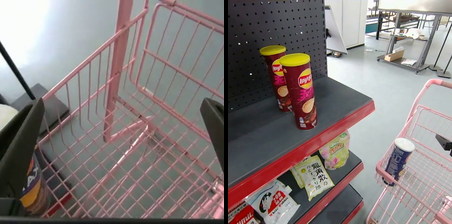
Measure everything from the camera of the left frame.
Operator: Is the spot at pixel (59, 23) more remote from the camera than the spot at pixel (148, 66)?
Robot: yep
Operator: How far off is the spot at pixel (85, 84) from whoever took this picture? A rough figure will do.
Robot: 1.3 meters
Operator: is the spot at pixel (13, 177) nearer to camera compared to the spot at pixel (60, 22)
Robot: yep
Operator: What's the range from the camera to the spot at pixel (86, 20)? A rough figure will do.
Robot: 1.7 meters
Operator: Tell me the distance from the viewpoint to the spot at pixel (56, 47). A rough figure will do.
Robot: 1.5 meters
